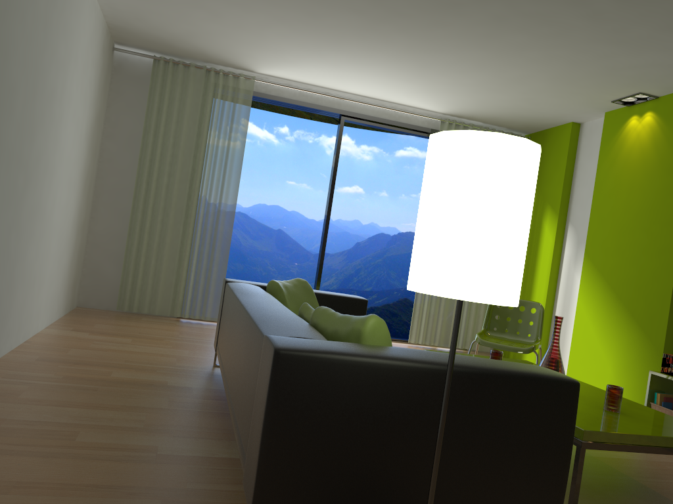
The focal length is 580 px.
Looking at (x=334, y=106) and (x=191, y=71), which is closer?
(x=191, y=71)

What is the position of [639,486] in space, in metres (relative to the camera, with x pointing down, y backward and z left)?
(1.15, -2.84, -1.48)

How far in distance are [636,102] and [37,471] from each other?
5326 mm

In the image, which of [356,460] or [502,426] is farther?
[502,426]

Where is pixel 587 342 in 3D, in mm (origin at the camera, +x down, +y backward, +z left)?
(844, -5402, -2324)

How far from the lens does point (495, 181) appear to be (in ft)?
4.40

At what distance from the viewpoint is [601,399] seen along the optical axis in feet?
10.1

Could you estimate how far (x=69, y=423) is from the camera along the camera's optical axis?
2.56m

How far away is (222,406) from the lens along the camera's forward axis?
3.15 meters

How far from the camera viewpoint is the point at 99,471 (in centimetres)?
212

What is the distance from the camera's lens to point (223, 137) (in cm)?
598

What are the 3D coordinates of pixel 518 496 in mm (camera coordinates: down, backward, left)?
(767, -1827, -572)

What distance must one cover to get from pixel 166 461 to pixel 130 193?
163 inches

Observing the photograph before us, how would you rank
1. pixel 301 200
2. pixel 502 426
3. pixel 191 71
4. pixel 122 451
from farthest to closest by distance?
pixel 301 200, pixel 191 71, pixel 122 451, pixel 502 426

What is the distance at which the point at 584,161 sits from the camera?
5.98 metres

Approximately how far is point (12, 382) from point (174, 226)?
3021 mm

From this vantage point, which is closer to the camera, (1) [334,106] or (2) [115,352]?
(2) [115,352]

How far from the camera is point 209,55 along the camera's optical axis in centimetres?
567

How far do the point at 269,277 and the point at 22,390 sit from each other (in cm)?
960

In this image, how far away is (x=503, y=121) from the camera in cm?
650

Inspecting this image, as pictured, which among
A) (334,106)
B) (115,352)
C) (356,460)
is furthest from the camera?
(334,106)

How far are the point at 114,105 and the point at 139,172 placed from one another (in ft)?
2.37

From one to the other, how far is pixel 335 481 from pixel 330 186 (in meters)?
4.98
